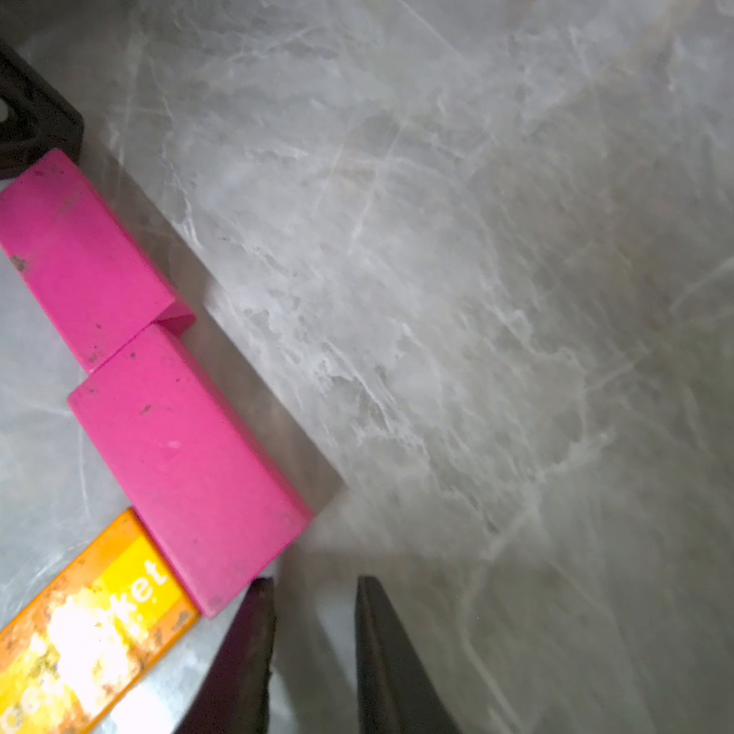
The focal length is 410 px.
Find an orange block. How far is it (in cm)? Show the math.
Pixel: (115, 610)
Opposite edges: (23, 610), (113, 702)
Span in the image = sqrt((113 - 23)^2 + (702 - 610)^2) = 129 px
Real span ≈ 2.7 cm
Depth = focal length * real span / span in the image = 410 * 2.7 / 129 = 8.6 cm
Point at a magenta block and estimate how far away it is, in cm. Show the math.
Pixel: (221, 508)
Opposite edges: (105, 363), (262, 569)
Span in the image = sqrt((262 - 105)^2 + (569 - 363)^2) = 259 px
Real span ≈ 5.9 cm
Depth = focal length * real span / span in the image = 410 * 5.9 / 259 = 9.3 cm
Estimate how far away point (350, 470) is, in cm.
10.6
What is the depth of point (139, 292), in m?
0.105
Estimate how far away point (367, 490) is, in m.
0.104
